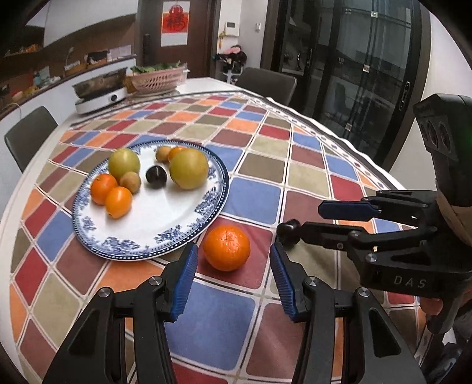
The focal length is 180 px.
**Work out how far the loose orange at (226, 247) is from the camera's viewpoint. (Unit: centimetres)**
~13.8 centimetres

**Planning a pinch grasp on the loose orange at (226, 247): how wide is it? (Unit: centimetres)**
~4.0 centimetres

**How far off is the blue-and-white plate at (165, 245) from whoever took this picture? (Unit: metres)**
~0.154 metres

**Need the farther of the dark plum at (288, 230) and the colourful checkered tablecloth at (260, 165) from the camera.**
the colourful checkered tablecloth

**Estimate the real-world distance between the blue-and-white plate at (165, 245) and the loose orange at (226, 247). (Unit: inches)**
~2.3 inches

